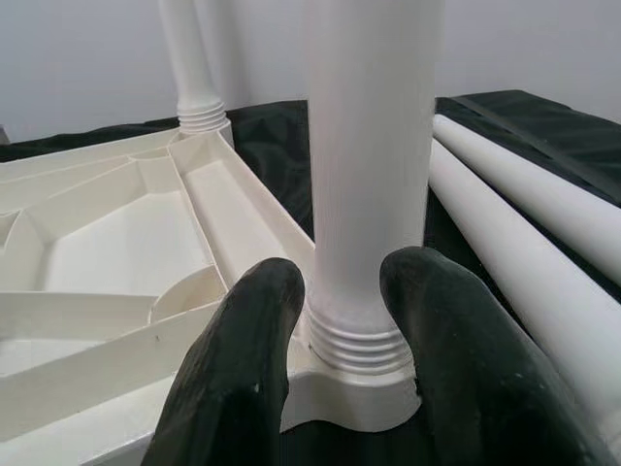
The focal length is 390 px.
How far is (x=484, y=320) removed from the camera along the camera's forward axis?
6.4 cm

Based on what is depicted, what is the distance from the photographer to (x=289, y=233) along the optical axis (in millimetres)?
220

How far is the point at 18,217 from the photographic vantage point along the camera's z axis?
27.9cm

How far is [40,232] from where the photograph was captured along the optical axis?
0.285m

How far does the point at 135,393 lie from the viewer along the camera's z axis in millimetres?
151

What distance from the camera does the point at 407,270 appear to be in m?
0.092

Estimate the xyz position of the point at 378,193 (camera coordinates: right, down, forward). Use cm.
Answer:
(1.9, -0.9, 11.0)

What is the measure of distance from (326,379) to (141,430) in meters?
0.066

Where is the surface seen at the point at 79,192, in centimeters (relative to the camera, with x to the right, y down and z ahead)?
(-18.1, -2.7, 30.7)

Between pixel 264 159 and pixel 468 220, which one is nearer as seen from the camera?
pixel 468 220

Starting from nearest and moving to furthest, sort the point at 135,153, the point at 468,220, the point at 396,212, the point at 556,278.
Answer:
the point at 396,212 < the point at 556,278 < the point at 468,220 < the point at 135,153

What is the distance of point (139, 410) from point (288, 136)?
12.74 inches

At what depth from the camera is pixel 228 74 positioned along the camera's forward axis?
18.11 inches

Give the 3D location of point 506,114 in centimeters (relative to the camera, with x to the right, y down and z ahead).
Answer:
(22.8, -13.1, 45.6)

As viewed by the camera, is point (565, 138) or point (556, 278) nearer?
point (556, 278)

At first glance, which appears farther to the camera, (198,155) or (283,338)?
(198,155)

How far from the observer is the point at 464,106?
0.488 metres

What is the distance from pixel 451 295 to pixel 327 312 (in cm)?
7.0

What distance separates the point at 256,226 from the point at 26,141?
41.8 cm

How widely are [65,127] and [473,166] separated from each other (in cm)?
47.8

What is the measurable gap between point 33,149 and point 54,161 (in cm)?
17.3

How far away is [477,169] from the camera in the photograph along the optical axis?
311 mm

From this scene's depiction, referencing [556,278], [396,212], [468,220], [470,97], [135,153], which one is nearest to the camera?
[396,212]
